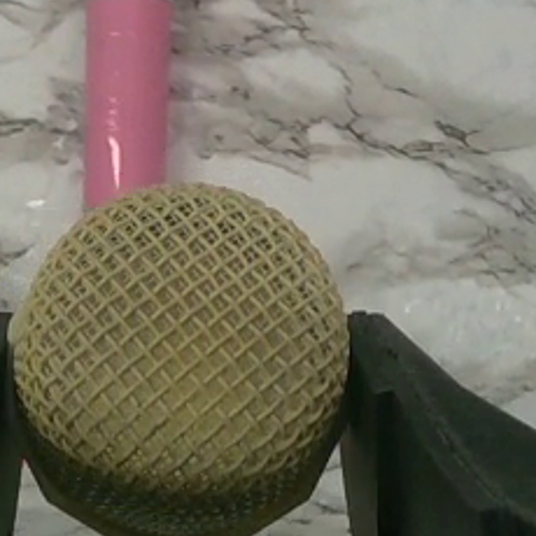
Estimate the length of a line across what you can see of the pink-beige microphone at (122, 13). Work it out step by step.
Actual size: about 3.3 cm
Endpoints: (87, 13), (171, 13)
Apparent size = 171 - 87 = 84 px
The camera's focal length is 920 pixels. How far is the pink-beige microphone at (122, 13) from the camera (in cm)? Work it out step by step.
Depth = focal length * actual size / apparent size = 920 * 3.3 / 84 = 36.1 cm
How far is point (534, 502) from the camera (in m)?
0.071
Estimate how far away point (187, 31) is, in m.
0.389
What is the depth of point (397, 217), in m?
0.375
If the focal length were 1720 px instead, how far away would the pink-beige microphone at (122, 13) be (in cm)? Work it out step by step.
Depth = focal length * actual size / apparent size = 1720 * 3.3 / 84 = 67.6 cm
